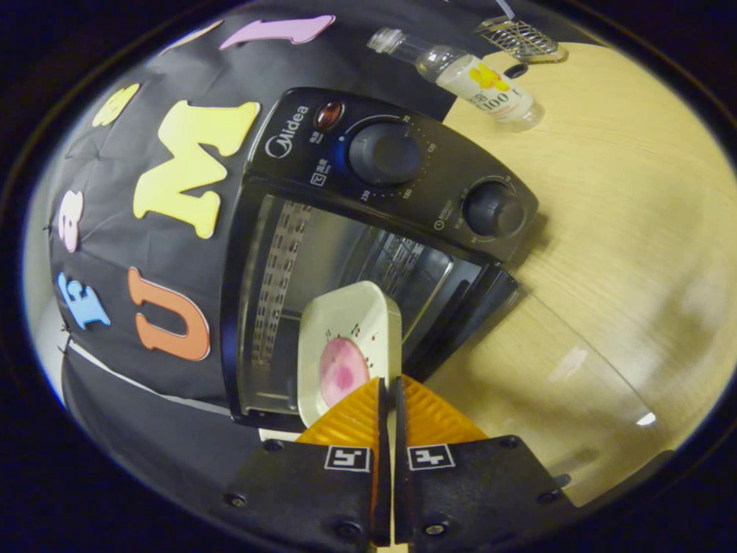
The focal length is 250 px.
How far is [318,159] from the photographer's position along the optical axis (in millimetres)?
103

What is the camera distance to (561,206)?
14.7cm

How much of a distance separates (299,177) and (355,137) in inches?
1.35

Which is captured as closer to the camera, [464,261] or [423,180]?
[423,180]

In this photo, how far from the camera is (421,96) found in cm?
40.0

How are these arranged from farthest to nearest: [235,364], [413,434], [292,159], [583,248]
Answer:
[235,364] > [583,248] > [292,159] > [413,434]

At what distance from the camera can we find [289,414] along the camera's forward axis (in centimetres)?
23.2

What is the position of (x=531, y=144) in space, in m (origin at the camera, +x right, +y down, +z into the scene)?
(0.163, -0.157, 0.177)

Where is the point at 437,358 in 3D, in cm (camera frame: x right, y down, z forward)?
(6.2, 8.5, 21.0)

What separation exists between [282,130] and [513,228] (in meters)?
0.138

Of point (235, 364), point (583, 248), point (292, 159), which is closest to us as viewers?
point (292, 159)

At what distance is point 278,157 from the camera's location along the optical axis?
9.9 centimetres

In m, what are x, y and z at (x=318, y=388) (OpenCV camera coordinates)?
(-0.048, 0.117, 0.206)

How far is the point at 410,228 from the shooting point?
13.7cm

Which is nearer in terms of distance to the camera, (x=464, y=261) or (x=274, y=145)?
(x=274, y=145)

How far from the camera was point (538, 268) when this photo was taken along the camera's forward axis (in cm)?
16.3

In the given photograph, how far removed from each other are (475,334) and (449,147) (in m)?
0.178

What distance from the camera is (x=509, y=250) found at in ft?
0.520

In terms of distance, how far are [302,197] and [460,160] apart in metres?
0.088

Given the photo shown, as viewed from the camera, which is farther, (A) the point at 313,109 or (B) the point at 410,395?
(B) the point at 410,395

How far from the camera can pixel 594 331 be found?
0.345ft

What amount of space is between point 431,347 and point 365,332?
0.084 meters

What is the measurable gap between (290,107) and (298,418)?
0.313 metres
